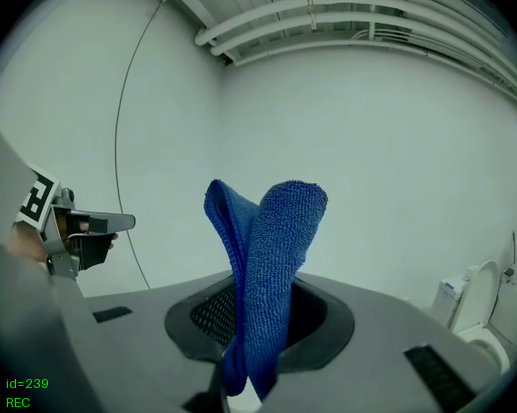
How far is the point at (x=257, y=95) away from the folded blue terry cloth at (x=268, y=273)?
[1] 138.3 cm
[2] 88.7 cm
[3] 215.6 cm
1
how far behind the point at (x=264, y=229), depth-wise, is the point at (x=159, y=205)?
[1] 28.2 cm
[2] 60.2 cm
2
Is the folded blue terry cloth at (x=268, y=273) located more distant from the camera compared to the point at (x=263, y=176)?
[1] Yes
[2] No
2
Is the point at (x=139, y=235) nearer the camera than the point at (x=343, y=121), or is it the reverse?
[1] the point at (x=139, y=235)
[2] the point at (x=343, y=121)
1
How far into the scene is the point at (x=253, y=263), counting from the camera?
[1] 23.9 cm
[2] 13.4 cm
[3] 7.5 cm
3
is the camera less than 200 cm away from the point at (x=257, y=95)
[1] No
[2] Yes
2
